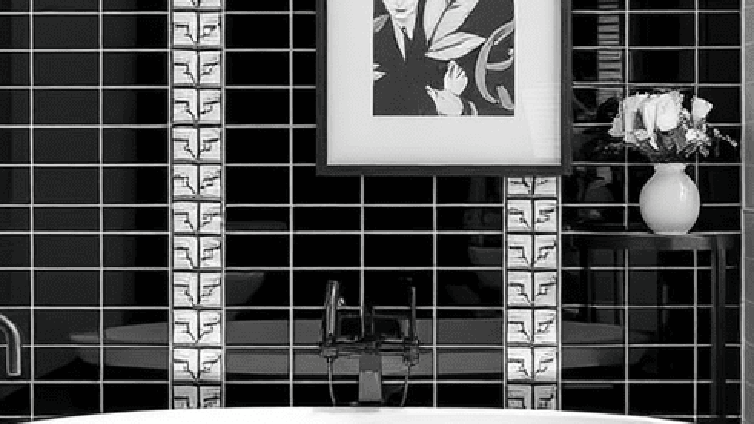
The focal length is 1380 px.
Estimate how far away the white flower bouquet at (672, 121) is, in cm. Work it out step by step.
Endpoints: (611, 138), (725, 134)
True size ≈ 26.5 cm
Size in pixels = √((725 − 611)² + (138 − 134)²) = 114 px
Depth = focal length × true size ÷ size in pixels = 1380 × 26.5 ÷ 114 = 320.8 cm
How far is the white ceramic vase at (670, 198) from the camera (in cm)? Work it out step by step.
Endpoints: (669, 162), (669, 235)
True size ≈ 16.9 cm
Size in pixels = 235 − 162 = 73 px
Depth = focal length × true size ÷ size in pixels = 1380 × 16.9 ÷ 73 = 319.5 cm
